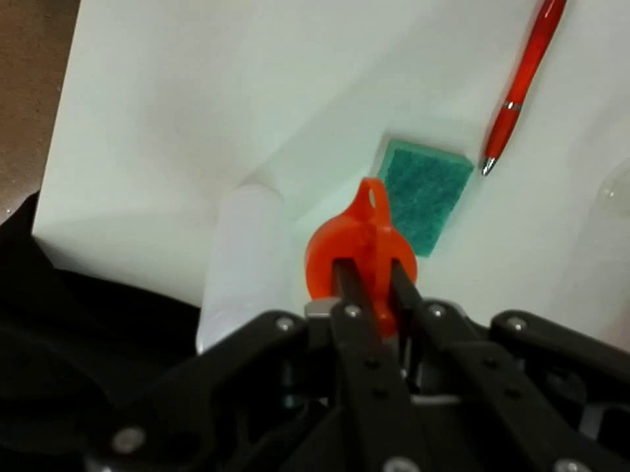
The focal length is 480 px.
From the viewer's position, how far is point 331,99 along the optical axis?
335 millimetres

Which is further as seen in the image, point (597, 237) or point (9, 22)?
point (9, 22)

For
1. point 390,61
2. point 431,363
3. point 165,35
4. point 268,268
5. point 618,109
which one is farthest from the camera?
point 618,109

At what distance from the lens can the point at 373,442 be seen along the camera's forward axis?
75 millimetres

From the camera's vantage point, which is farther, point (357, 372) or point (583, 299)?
point (583, 299)

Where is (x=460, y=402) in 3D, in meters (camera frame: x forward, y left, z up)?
(0.098, -0.029, -0.033)

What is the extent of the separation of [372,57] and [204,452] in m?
0.292

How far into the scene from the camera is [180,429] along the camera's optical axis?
8.5 cm

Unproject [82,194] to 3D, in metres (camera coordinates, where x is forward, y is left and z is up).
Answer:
(0.350, 0.175, 0.031)

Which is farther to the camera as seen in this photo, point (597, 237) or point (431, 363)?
point (597, 237)

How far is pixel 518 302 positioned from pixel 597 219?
93 mm

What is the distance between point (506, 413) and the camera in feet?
0.281

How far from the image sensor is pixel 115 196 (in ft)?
1.159

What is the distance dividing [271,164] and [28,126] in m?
0.925

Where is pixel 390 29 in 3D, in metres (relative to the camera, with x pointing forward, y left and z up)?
(0.315, -0.048, 0.133)

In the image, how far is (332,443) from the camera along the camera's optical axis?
86 millimetres

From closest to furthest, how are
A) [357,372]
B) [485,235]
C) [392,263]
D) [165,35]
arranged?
[357,372], [392,263], [165,35], [485,235]

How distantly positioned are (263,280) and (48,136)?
3.288ft

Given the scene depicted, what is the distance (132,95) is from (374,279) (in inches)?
9.60

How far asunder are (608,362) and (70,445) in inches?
16.41

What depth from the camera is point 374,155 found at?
1.178 ft

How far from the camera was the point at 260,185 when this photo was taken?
0.362m

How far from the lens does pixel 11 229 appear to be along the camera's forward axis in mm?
379
